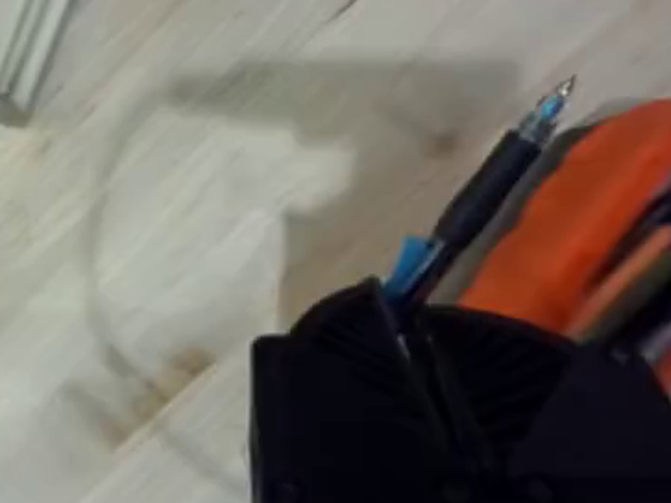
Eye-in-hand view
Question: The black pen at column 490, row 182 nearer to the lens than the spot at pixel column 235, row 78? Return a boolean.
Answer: true

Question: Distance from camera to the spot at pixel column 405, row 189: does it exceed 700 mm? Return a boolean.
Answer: false

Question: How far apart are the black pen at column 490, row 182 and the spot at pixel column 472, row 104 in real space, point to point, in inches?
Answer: 6.4 in

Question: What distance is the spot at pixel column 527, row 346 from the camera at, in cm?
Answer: 16.3 cm

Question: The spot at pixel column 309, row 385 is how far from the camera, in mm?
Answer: 139 mm

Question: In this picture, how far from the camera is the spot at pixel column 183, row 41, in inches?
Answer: 13.6 in

